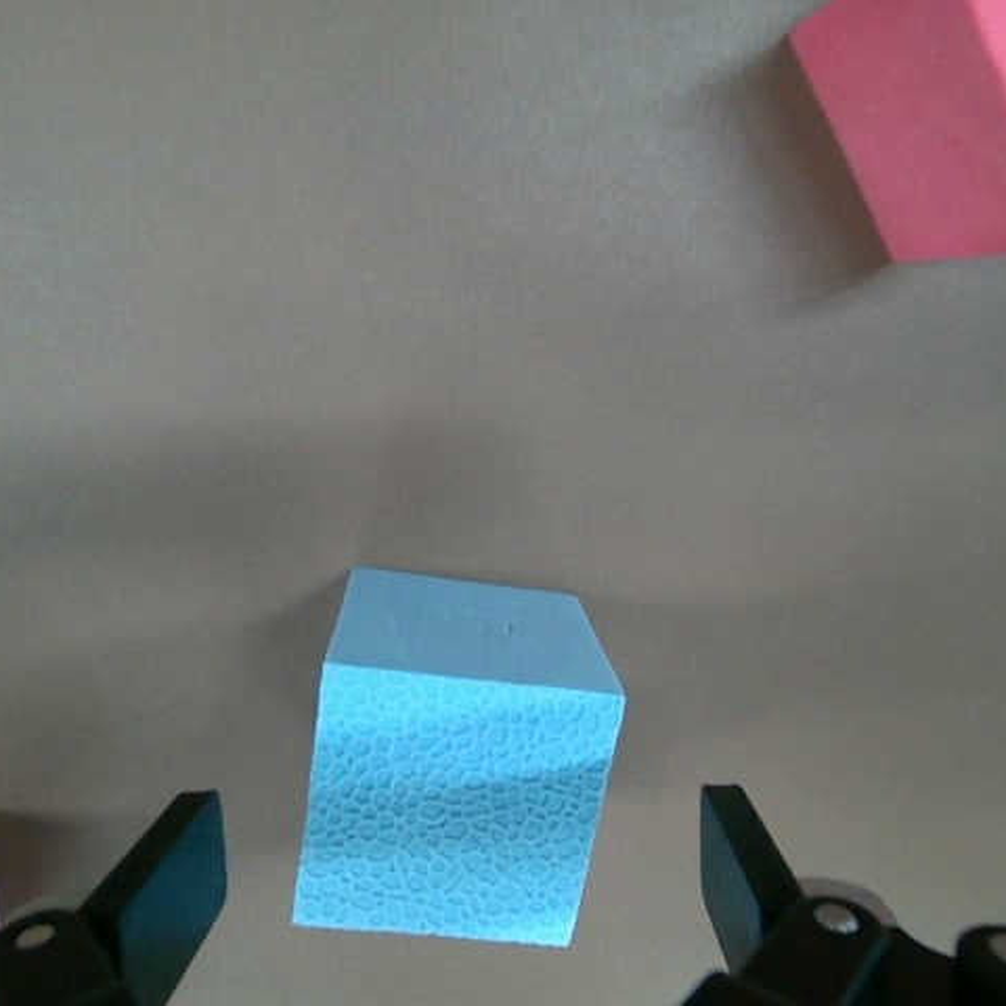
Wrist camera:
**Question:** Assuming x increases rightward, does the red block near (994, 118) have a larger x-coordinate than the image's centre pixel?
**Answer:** yes

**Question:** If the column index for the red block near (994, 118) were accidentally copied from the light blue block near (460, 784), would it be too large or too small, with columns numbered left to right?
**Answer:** too small

